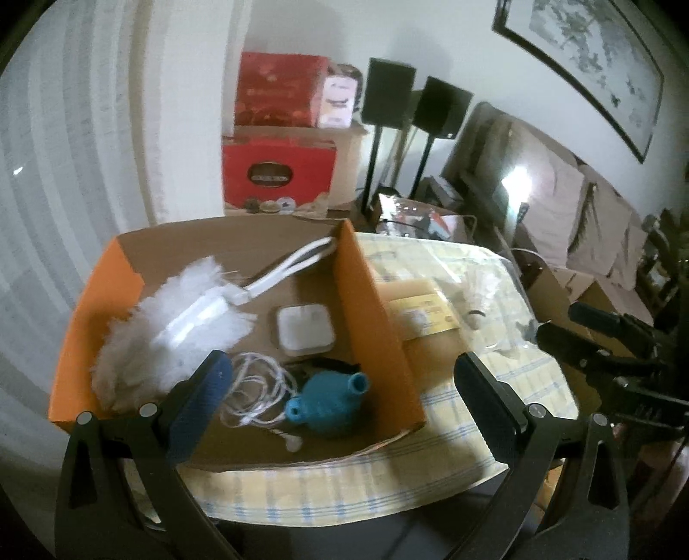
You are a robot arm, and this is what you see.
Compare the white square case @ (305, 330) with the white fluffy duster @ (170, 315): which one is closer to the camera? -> That's the white fluffy duster.
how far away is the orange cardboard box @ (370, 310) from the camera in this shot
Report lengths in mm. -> About 241 mm.
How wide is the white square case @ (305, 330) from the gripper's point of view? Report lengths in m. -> 0.062 m, roughly.
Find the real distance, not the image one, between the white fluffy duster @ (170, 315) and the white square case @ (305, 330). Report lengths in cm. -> About 14.5 cm.
